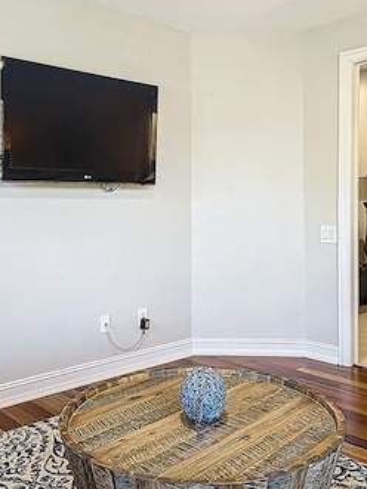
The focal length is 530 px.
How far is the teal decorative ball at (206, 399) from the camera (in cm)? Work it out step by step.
Edges: (203, 365), (203, 425)
True span ≈ 18.6 cm
Apparent span = 425 − 365 = 60 px
Depth = focal length × true span ÷ apparent span = 530 × 18.6 ÷ 60 = 164.3 cm
